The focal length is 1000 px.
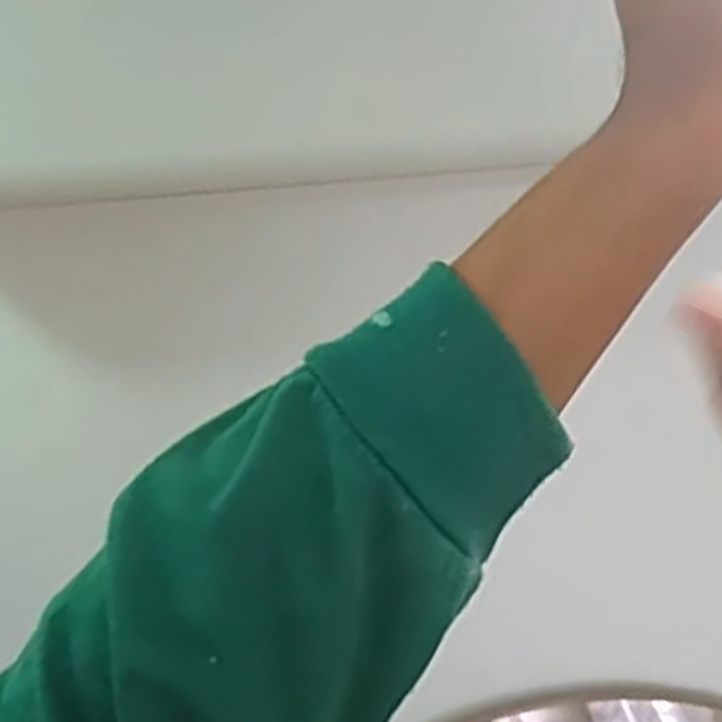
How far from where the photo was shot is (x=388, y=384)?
0.914 feet

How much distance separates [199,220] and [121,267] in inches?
4.29

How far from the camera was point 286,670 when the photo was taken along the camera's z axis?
27.0 centimetres

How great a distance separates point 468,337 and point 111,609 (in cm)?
11.7

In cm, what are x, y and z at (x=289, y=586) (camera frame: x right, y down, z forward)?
(-1.8, 5.7, 26.7)

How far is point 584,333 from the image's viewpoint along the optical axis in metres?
0.29

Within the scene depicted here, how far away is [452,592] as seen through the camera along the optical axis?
11.35 inches

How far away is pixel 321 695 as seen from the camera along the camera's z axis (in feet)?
0.92

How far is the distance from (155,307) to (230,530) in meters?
0.96

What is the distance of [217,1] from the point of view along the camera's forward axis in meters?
0.75

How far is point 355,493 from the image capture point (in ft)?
0.88

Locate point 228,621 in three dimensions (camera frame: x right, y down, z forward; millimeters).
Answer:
(-33, 65, 266)

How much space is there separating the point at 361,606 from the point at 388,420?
1.92 inches

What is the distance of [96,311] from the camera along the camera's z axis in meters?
1.16

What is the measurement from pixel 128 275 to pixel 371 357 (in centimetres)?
91.3

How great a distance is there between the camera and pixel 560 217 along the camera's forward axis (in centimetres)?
28.3

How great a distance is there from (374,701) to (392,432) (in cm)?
7.7

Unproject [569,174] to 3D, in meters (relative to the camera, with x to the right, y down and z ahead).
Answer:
(0.061, -0.055, 0.285)
